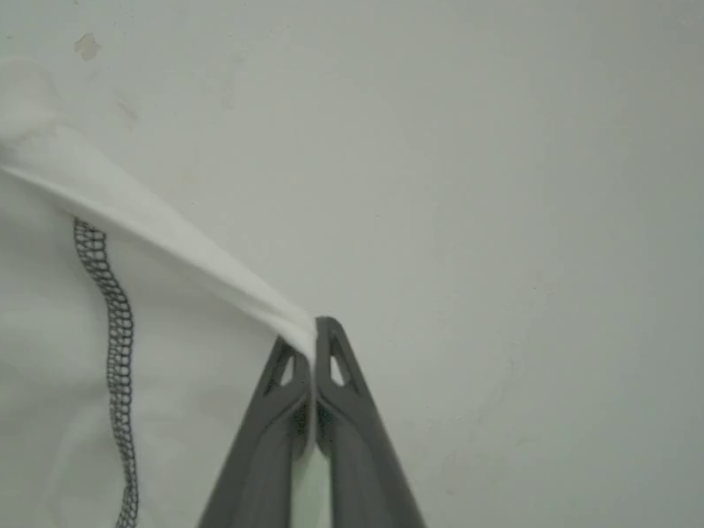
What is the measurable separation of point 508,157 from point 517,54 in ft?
0.245

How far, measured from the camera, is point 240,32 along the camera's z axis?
316 mm

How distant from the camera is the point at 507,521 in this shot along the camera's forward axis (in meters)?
0.303

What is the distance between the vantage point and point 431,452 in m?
0.298

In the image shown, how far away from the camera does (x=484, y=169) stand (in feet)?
1.058

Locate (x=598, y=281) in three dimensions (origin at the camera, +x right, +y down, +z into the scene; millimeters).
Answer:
(175, 13, 323)

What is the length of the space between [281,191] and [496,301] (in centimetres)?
17.3

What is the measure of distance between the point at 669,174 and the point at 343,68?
247mm

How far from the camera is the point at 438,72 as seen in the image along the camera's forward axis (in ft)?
1.062

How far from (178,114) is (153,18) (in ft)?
0.245

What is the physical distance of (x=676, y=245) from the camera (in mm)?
325

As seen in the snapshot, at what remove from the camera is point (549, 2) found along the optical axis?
328mm

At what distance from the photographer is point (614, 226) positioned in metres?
0.326

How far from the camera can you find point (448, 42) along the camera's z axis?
324mm

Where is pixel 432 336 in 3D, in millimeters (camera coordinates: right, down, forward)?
(56, 51, 309)

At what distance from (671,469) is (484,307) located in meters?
0.163

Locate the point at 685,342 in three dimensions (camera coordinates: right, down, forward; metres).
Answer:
(0.228, 0.054, 0.310)

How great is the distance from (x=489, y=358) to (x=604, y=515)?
0.431 feet
